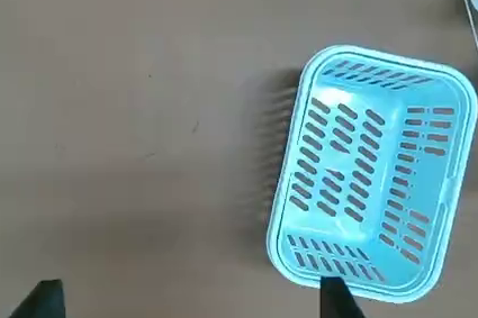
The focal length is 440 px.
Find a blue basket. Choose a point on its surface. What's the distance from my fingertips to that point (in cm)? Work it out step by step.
Where the fingertips would meet: pixel (195, 281), depth ≈ 15.6 cm
Blue basket: pixel (384, 121), depth ≈ 62.8 cm
Forward = object depth − fingertip depth = 62.8 − 15.6 = 47.2 cm
Right of the fingertips ≈ 24.6 cm
Down from the fingertips ≈ -6.5 cm
Total distance = √(forward² + right² + down²) = √(47.2² + 24.6² + (-6.5)²) = 53.6 cm
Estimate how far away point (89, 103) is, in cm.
62.2
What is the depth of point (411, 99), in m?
0.594
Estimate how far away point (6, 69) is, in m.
0.619
